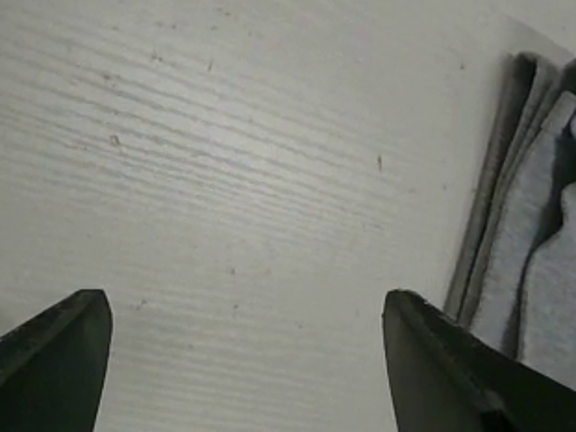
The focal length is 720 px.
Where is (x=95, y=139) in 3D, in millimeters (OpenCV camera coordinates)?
(-51, -20, 191)

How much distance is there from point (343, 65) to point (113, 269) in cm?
9.8

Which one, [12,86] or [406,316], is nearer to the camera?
[406,316]

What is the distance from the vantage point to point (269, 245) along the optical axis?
0.718ft

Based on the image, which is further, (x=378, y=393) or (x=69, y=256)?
(x=378, y=393)

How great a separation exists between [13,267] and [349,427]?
0.119 meters

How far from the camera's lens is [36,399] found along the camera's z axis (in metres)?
0.103

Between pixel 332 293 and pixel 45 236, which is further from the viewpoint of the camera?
pixel 332 293

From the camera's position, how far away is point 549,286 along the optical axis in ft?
0.875

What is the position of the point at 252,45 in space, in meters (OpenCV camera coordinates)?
(-0.011, -0.051, 0.215)

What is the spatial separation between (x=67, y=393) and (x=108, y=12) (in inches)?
4.42

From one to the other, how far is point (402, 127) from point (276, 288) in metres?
0.071

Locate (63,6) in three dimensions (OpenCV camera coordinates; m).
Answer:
(-0.058, -0.054, 0.186)

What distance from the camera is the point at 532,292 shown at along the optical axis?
0.264m

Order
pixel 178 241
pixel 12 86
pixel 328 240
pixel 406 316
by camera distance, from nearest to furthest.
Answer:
pixel 406 316 → pixel 12 86 → pixel 178 241 → pixel 328 240

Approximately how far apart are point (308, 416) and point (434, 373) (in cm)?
13.1

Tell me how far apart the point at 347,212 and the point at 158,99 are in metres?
0.072

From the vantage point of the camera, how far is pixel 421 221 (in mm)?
250

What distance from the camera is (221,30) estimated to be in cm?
21.0

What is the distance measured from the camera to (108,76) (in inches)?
7.57

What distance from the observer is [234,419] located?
213 mm

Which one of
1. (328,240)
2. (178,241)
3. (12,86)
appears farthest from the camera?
(328,240)

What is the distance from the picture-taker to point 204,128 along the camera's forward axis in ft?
0.680
